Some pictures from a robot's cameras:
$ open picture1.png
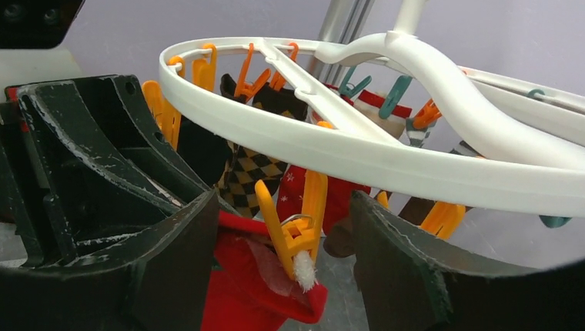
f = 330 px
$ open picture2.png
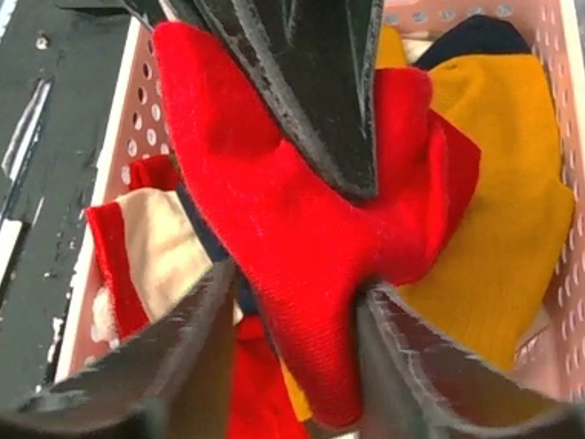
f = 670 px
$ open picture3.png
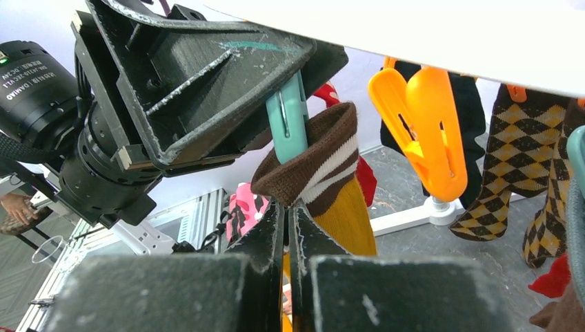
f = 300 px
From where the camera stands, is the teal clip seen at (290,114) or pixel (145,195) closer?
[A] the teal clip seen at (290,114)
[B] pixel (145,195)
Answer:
[A]
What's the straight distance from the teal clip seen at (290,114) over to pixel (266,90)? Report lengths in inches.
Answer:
0.5 inches
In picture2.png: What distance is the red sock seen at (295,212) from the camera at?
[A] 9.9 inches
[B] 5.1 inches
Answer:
[B]
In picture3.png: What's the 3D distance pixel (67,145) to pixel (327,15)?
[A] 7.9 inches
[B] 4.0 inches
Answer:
[A]
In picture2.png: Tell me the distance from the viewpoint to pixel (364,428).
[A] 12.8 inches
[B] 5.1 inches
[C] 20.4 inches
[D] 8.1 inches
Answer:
[B]
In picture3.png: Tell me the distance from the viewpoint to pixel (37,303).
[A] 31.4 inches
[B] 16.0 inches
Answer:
[A]
